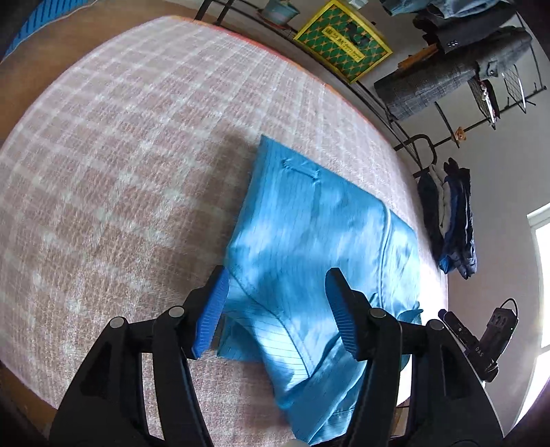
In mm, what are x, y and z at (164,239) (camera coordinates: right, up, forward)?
(-89, -17, 154)

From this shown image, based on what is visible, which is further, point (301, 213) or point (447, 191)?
point (447, 191)

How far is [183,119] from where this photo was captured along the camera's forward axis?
0.197m

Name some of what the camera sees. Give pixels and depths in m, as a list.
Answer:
- pink plaid bed cover [120, 172]: 0.149 m
- bright blue striped garment [309, 248]: 0.194 m

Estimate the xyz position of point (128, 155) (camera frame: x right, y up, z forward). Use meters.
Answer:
(-0.137, 0.058, 0.157)

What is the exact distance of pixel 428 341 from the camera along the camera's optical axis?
0.052 metres

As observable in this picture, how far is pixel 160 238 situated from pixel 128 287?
0.160ft

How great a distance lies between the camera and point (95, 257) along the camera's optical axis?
0.392ft

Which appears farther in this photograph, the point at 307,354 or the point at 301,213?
the point at 301,213

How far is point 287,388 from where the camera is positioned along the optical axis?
140 mm

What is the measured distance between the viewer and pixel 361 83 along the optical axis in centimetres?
101.4

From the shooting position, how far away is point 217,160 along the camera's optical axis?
7.96 inches

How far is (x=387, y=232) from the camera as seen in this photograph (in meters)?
0.249

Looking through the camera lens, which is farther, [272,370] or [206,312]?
[272,370]

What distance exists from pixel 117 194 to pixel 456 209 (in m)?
0.705

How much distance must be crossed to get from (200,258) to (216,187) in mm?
68

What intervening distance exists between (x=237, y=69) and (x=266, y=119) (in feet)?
0.375

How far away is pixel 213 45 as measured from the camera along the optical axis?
27.5 cm
